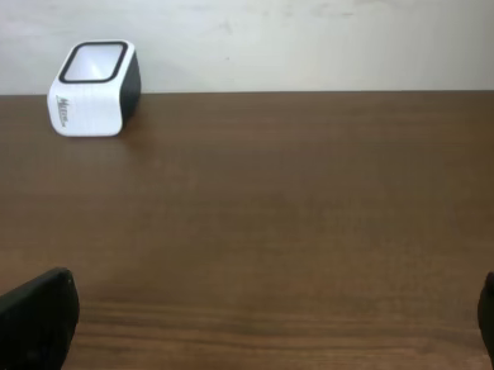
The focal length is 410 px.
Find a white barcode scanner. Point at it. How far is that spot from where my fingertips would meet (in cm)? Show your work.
Where the fingertips would meet: at (275, 291), depth: about 9.5 cm
White barcode scanner: at (95, 90), depth: about 49.2 cm
Ahead = object depth - fingertip depth = 49.2 - 9.5 = 39.7 cm
Right of the fingertips: about -21.7 cm
Down from the fingertips: about -9.4 cm
Straight-line distance = sqrt(ahead^2 + right^2 + down^2) = sqrt(39.7^2 + (-21.7)^2 + (-9.4)^2) = 46.2 cm
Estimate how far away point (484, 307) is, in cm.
9.4
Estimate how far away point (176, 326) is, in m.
0.279
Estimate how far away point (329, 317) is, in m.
0.283
